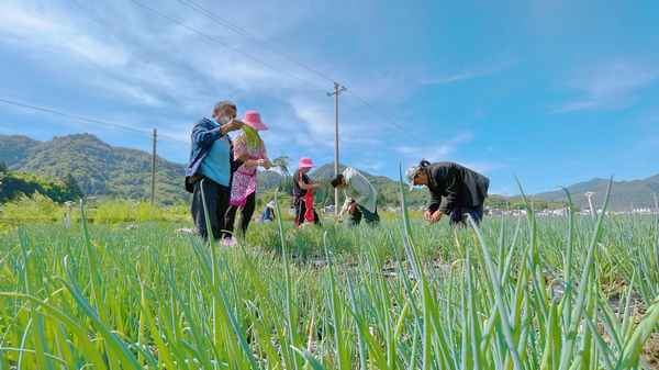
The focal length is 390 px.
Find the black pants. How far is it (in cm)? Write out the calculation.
Pixel: (213, 206)
Endpoints: (209, 179), (213, 237)
Size in pixels = √((213 − 209)² + (237 − 179)²) = 58 px
Physical size ≈ 59.9 cm
Distance = focal length × physical size ÷ size in pixels = 390 × 59.9 ÷ 58 = 402.8 cm
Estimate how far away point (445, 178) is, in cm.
544.3
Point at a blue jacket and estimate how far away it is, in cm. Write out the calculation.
Pixel: (202, 149)
Endpoints: (192, 191), (212, 121)
Size in pixels = √((212 − 192)² + (191 − 121)²) = 73 px
Physical size ≈ 72.7 cm
Distance = focal length × physical size ÷ size in pixels = 390 × 72.7 ÷ 73 = 388.4 cm
